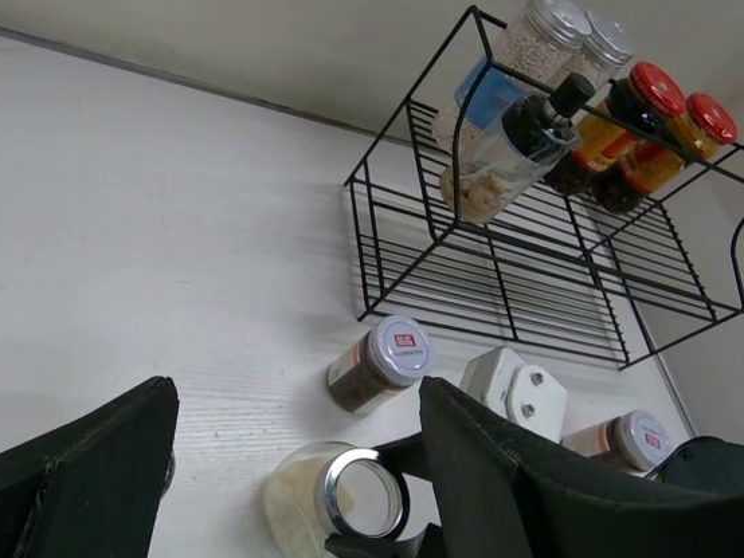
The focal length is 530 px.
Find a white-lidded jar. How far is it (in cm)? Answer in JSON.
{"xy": [390, 358], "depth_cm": 42.8}
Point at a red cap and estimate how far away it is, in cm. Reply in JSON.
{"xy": [653, 81], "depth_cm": 49.0}
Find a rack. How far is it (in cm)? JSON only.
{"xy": [539, 278], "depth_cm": 73.8}
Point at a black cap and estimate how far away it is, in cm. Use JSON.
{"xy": [572, 94], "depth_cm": 38.4}
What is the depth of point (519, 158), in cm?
42.1
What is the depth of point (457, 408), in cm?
11.4
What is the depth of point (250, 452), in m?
0.440
